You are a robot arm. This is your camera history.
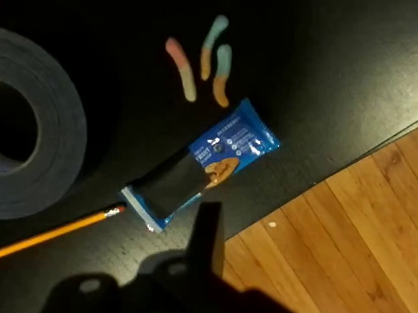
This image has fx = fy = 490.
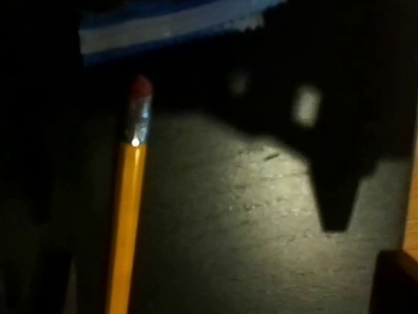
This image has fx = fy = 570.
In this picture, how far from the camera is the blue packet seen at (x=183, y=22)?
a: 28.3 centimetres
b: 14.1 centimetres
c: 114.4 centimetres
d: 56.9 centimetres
b: 14.1 centimetres
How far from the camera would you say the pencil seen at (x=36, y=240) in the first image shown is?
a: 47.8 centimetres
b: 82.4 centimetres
a: 47.8 centimetres
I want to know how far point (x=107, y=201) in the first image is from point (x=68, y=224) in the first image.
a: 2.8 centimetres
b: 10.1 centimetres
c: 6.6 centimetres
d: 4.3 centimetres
d: 4.3 centimetres
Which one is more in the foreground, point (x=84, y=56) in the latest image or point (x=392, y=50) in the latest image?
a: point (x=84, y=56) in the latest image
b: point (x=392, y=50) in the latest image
a: point (x=84, y=56) in the latest image
